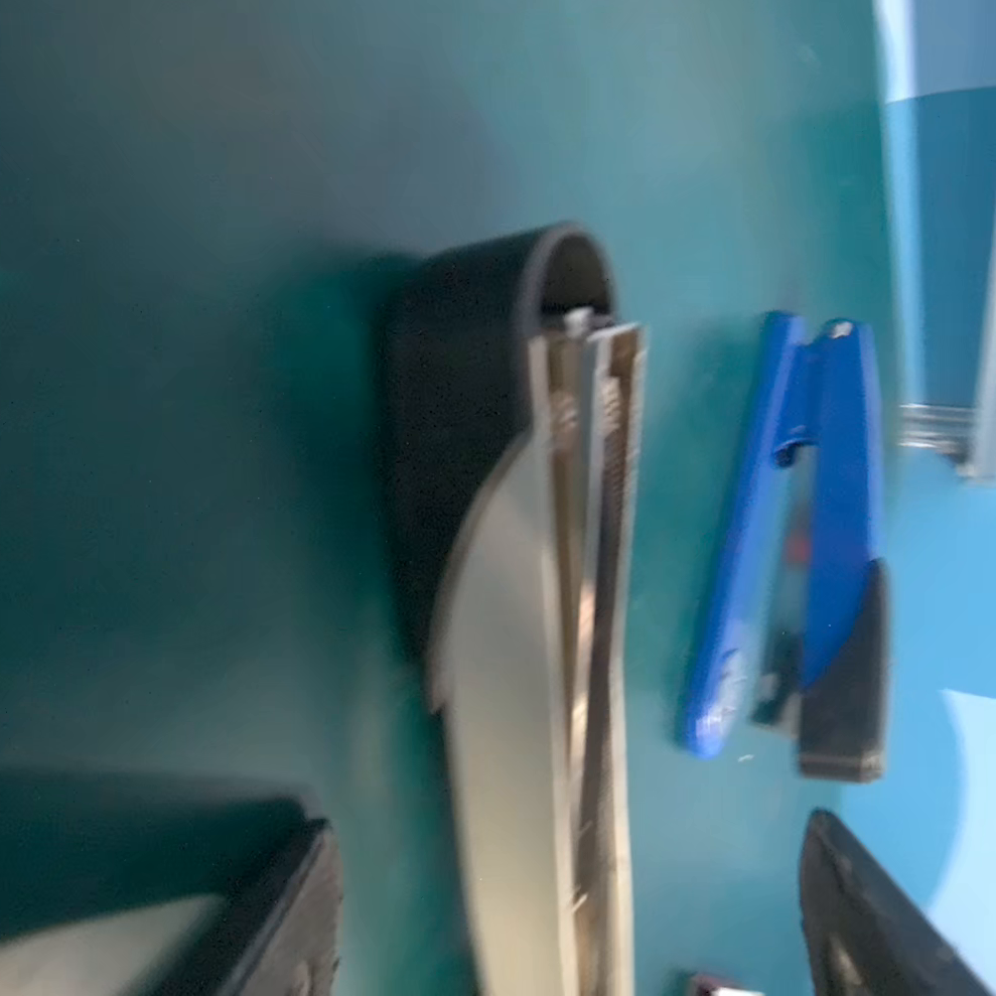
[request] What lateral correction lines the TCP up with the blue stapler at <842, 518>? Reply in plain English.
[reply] Seen from the wrist camera, the blue stapler at <842, 518> is offset from the fingertips by 9.1 cm to the right.
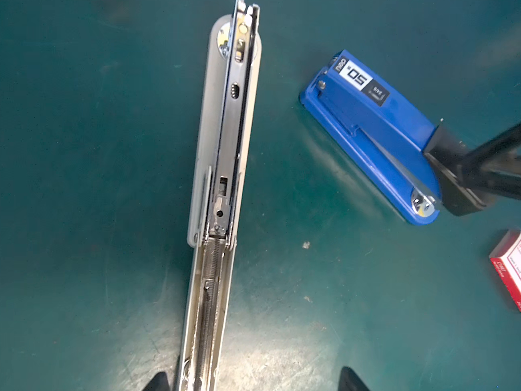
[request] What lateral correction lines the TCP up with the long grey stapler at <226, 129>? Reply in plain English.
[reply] Seen from the wrist camera, the long grey stapler at <226, 129> is offset from the fingertips by 1.3 cm to the left.
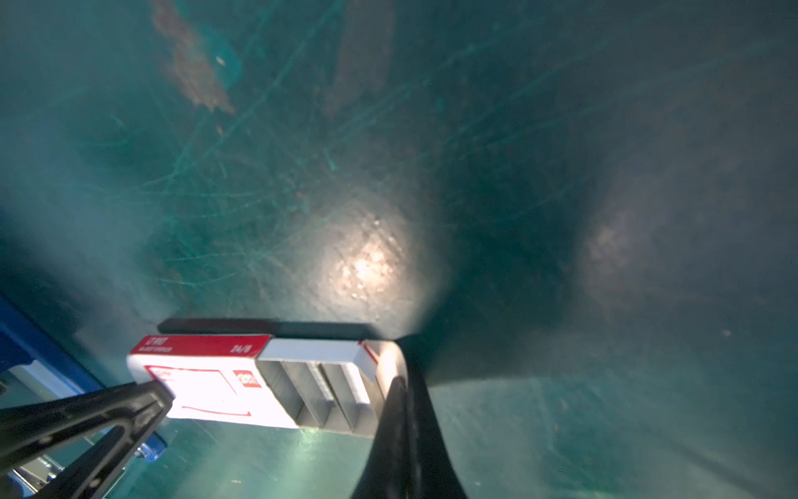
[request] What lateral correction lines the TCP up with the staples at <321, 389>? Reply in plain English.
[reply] Seen from the wrist camera, the staples at <321, 389> is offset from the fingertips by 2.9 cm to the left.
